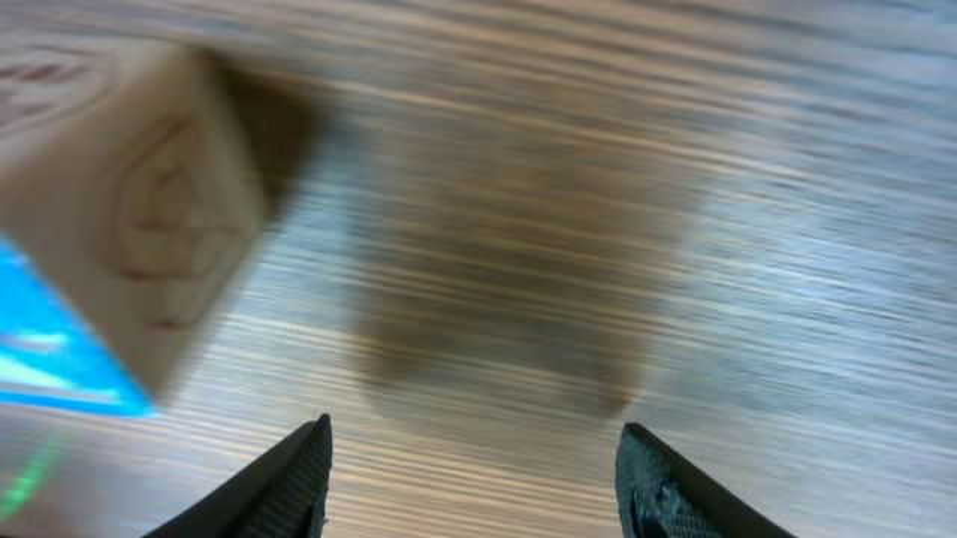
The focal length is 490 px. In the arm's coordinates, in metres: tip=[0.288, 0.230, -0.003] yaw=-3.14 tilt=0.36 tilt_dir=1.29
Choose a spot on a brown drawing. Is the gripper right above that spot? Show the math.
Brown drawing: at (57, 76)
Where the gripper would land: (478, 402)
Offset right in the picture ≈ -0.041 m
Offset up in the picture ≈ 0.071 m
Picture right, in the arm's axes = (cos(yaw), sin(yaw)) = (cos(-3.14), sin(-3.14)) = (-1.000, -0.002)
Picture up, in the arm's axes = (-sin(yaw), cos(yaw)) = (0.002, -1.000)
Move = offset right × picture right + offset up × picture up = -0.041 × (-1.000, -0.002) + 0.071 × (0.002, -1.000) = (0.041, -0.071) m
New position = tip + move = (0.288, 0.230) + (0.041, -0.071) = (0.329, 0.159) m
Distance to move = √(0.041² + (-0.071)²) = 0.082 m
Lined up (within 0.02 m)? 0.082 ≥ 0.02, so no
